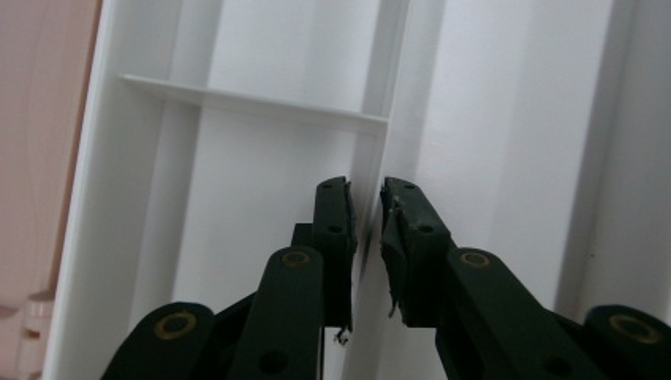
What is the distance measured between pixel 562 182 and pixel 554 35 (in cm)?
5.0

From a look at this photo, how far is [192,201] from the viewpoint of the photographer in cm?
12.0

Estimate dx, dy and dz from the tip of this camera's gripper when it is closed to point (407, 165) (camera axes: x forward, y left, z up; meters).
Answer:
(0.005, -0.015, 0.016)

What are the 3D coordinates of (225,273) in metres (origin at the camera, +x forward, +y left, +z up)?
(0.113, 0.036, -0.027)

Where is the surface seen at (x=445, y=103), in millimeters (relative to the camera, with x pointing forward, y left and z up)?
(117, -38, 30)

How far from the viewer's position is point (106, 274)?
106 mm

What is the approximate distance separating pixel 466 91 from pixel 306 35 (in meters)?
0.058

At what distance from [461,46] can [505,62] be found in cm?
1.6

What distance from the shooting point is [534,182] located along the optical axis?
0.117 meters

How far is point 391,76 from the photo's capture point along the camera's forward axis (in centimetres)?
11.7

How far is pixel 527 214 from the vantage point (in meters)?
0.118

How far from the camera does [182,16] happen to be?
0.388 feet

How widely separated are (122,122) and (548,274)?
0.145 metres

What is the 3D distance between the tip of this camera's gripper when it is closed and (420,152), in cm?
2.9

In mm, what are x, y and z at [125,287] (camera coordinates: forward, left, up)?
(116, 71, -33)

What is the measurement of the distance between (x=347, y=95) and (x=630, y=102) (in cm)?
9.1

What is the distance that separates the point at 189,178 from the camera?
120mm

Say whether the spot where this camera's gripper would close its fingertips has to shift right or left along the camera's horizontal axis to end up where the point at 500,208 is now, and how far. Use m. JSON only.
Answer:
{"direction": "right", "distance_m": 0.047}

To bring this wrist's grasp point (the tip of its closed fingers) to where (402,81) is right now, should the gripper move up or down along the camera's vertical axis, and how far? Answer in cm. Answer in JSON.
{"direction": "up", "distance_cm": 4.5}

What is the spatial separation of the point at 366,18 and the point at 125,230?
0.107 m

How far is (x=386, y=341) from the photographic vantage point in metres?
0.121

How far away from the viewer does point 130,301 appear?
0.116 metres
